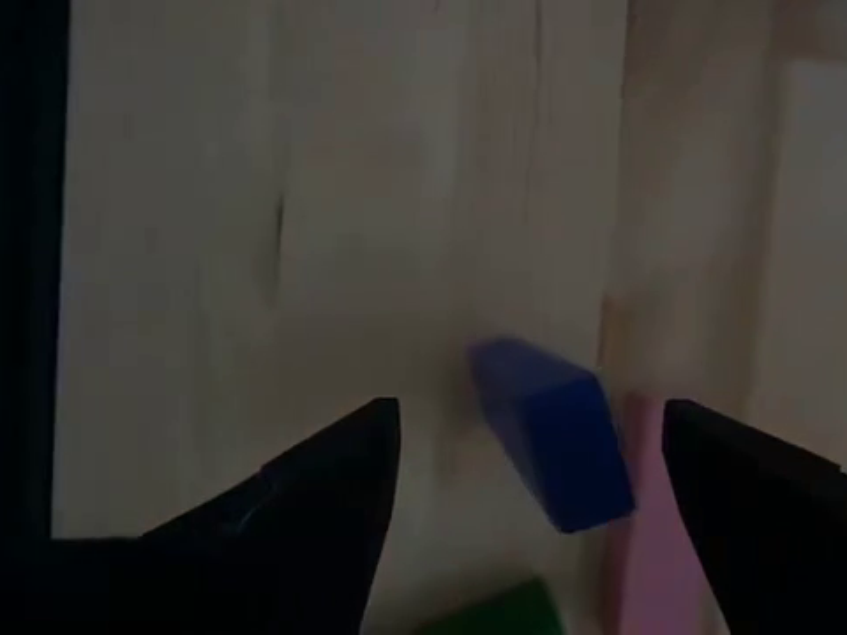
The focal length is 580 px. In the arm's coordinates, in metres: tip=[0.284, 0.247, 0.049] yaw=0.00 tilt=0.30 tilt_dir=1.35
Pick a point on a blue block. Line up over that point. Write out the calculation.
Blue block: at (544, 404)
Spot straight below the gripper: (536, 418)
Gap right in the image ≈ 0.001 m
Gap up in the image ≈ 0.004 m
Image right, in the arm's axes = (cos(yaw), sin(yaw)) = (cos(0.00), sin(0.00)) = (1.000, 0.000)
Image up, in the arm's axes = (-sin(yaw), cos(yaw)) = (0.000, 1.000)
Move = gap right · image right + gap up · image up = 0.001 · (1.000, 0.000) + 0.004 · (0.000, 1.000) = (0.001, 0.004) m
New position = tip + move = (0.284, 0.247) + (0.001, 0.004) = (0.285, 0.251) m
Distance to move = √(0.001² + 0.004²) = 0.004 m
Lined up before moving (within 0.02 m)? 0.004 < 0.02, so yes
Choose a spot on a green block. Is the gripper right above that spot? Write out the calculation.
Green block: at (517, 605)
Spot straight below the gripper: (536, 418)
Gap right in the image ≈ 0.004 m
Gap up in the image ≈ -0.069 m
Image right, in the arm's axes = (cos(yaw), sin(yaw)) = (cos(0.00), sin(0.00)) = (1.000, 0.000)
Image up, in the arm's axes = (-sin(yaw), cos(yaw)) = (0.000, 1.000)
Move = gap right · image right + gap up · image up = 0.004 · (1.000, 0.000) + (-0.069) · (0.000, 1.000) = (0.004, -0.069) m
New position = tip + move = (0.284, 0.247) + (0.004, -0.069) = (0.288, 0.178) m
Distance to move = √(0.004² + (-0.069)²) = 0.069 m
Lined up (within 0.02 m)? 0.069 ≥ 0.02, so no
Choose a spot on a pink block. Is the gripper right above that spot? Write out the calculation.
Pink block: at (655, 581)
Spot straight below the gripper: (536, 418)
Gap right in the image ≈ 0.047 m
Gap up in the image ≈ -0.067 m
Image right, in the arm's axes = (cos(yaw), sin(yaw)) = (cos(0.00), sin(0.00)) = (1.000, 0.000)
Image up, in the arm's axes = (-sin(yaw), cos(yaw)) = (0.000, 1.000)
Move = gap right · image right + gap up · image up = 0.047 · (1.000, 0.000) + (-0.067) · (0.000, 1.000) = (0.047, -0.067) m
New position = tip + move = (0.284, 0.247) + (0.047, -0.067) = (0.331, 0.180) m
Distance to move = √(0.047² + (-0.067)²) = 0.082 m
Lined up (within 0.02 m)? 0.082 ≥ 0.02, so no
